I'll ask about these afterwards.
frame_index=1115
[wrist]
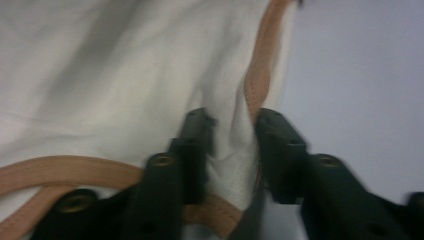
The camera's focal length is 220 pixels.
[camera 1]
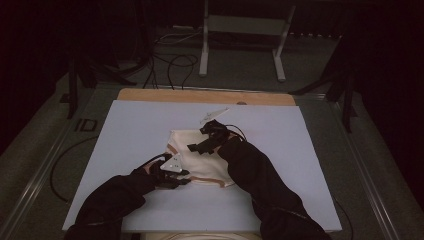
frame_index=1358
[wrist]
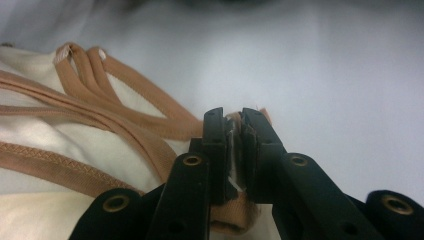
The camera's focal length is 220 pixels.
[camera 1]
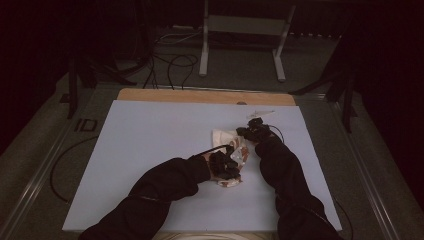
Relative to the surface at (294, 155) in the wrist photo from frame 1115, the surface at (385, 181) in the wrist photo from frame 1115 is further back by 1 inch.
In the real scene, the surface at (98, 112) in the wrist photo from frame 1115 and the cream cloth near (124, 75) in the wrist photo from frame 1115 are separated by 1 inch, point to point.
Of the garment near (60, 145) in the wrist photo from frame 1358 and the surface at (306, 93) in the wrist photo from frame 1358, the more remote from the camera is the surface at (306, 93) in the wrist photo from frame 1358.
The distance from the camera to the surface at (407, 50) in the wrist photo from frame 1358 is 6 inches.
